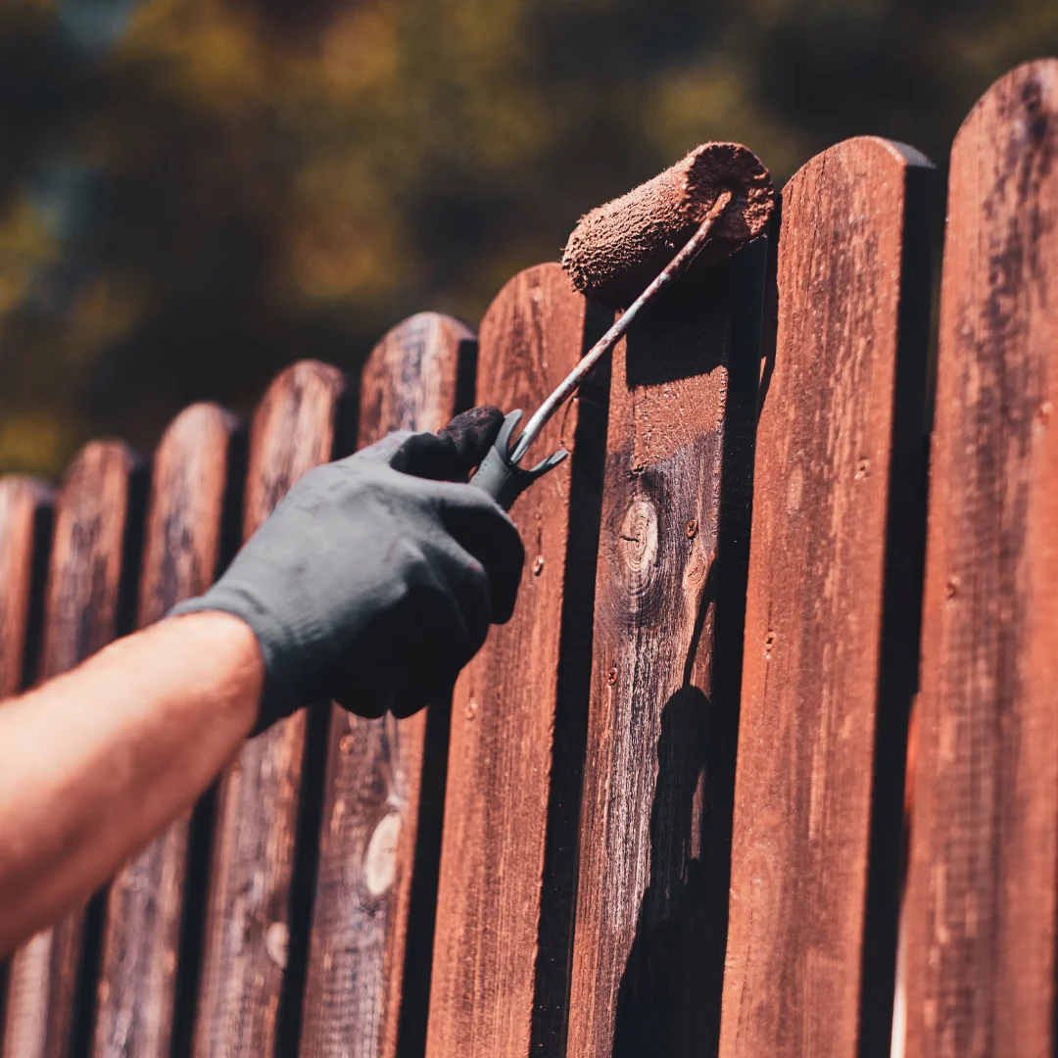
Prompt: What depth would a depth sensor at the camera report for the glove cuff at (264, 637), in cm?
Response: 84.6

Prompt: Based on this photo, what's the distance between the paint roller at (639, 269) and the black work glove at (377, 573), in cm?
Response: 19.5

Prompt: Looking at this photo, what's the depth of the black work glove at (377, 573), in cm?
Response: 87.8

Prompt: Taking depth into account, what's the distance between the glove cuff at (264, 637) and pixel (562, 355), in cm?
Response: 26.7

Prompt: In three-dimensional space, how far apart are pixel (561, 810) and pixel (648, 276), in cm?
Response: 26.0

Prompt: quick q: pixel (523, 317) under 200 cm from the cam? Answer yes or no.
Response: Yes.

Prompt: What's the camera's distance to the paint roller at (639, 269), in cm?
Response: 94.7

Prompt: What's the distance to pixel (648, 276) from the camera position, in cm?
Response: 95.0

